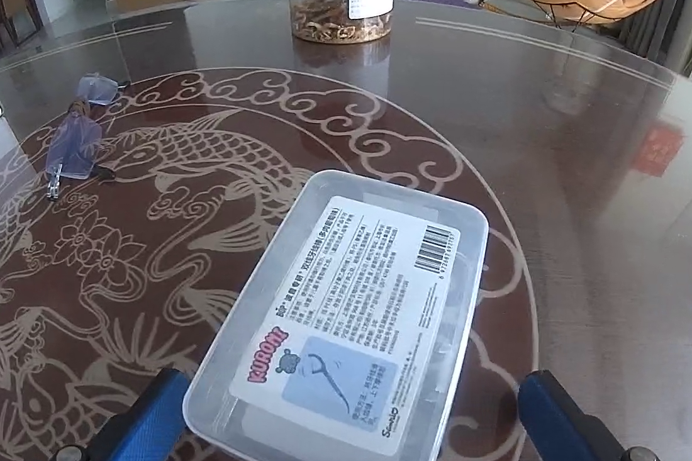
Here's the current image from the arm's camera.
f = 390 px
the cartoon label @ (337, 356) aperture needed	4 cm
depth order the cartoon label @ (337, 356) vs the round reddish-brown medallion - farther	the round reddish-brown medallion
